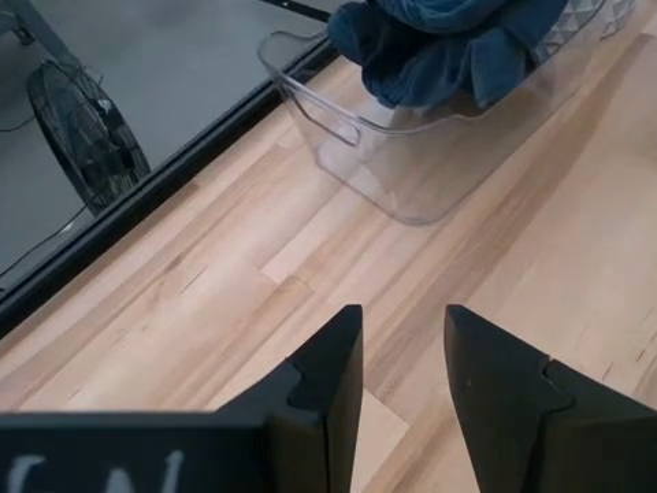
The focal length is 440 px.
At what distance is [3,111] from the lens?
219.1 cm

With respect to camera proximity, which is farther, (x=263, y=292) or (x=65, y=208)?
(x=65, y=208)

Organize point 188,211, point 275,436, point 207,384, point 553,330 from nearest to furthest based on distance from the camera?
point 275,436 → point 553,330 → point 207,384 → point 188,211

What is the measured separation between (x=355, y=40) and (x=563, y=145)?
0.190 meters

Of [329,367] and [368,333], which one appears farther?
[368,333]

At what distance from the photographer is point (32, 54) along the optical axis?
8.135 feet

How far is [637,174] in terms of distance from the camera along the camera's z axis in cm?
31.9

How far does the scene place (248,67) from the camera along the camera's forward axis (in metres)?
2.049

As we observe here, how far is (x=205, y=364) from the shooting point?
12.54 inches

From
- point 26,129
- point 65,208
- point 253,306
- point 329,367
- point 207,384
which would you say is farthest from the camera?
point 26,129

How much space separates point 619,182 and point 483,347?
317mm

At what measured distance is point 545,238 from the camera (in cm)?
30.8

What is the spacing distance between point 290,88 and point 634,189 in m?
0.265

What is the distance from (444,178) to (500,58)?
11.5cm

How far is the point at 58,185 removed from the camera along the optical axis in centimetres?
179.6

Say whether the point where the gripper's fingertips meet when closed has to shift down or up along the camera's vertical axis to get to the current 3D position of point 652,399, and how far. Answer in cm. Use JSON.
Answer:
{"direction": "down", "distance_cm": 6.7}

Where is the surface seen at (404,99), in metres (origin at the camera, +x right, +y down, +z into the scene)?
(0.059, -0.114, 0.340)

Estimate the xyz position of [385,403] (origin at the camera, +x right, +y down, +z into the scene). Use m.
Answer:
(0.036, 0.098, 0.273)

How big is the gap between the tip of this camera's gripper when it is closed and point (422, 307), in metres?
0.201

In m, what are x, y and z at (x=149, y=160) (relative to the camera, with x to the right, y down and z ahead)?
(-0.703, -0.339, 1.817)

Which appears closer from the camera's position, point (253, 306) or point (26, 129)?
point (253, 306)

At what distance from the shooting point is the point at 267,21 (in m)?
2.253

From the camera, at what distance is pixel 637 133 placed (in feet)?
1.116

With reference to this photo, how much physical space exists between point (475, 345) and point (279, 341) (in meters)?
0.247

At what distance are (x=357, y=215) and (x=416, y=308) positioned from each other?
0.316ft

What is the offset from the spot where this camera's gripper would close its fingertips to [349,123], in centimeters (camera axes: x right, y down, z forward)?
(-0.5, -9.8, 17.3)

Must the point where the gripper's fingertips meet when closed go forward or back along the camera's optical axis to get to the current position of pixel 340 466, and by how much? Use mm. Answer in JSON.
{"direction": "back", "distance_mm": 34}
